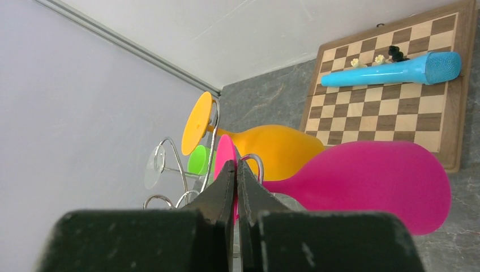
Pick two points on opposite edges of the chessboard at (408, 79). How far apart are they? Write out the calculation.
True size ≈ 29.6 cm
Edges: (315, 68), (467, 87)
Size in pixels = √((467 - 315)² + (87 - 68)²) = 153 px
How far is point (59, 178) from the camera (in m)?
0.722
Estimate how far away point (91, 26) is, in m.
0.762
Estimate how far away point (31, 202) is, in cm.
68.3
